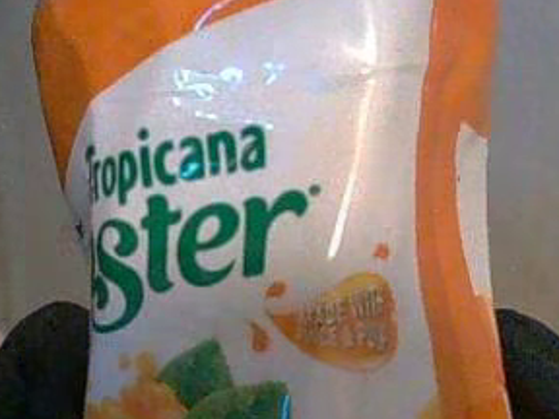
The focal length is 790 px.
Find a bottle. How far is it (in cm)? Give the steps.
Position in the image: (264, 33)
Opposite edges: (92, 295), (488, 276)
Apparent size = √((488 - 92)² + (295 - 276)²) = 396 px
Physical size ≈ 3.7 cm
Distance from the camera = focal length × physical size / apparent size = 790 × 3.7 / 396 = 7.4 cm
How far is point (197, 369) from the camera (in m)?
0.07
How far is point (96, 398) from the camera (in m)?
0.07
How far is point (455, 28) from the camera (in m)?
0.08
